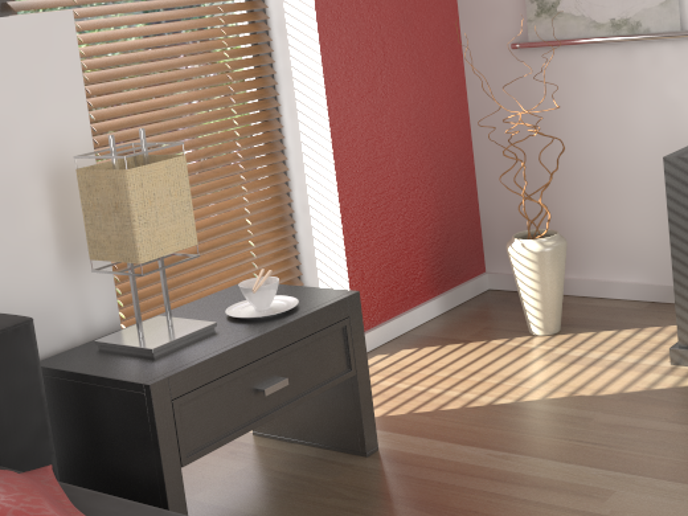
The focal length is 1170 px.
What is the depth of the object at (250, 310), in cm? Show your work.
Opposite edges: (225, 314), (299, 302)
Actual size ≈ 18.3 cm
Size in pixels = √((299 − 225)² + (314 − 302)²) = 75 px
Depth = focal length × actual size / size in pixels = 1170 × 18.3 / 75 = 285.5 cm
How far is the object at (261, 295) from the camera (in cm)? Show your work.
Opposite edges: (238, 286), (278, 286)
Actual size ≈ 9.9 cm
Size in pixels = 278 − 238 = 40 px
Depth = focal length × actual size / size in pixels = 1170 × 9.9 / 40 = 289.6 cm
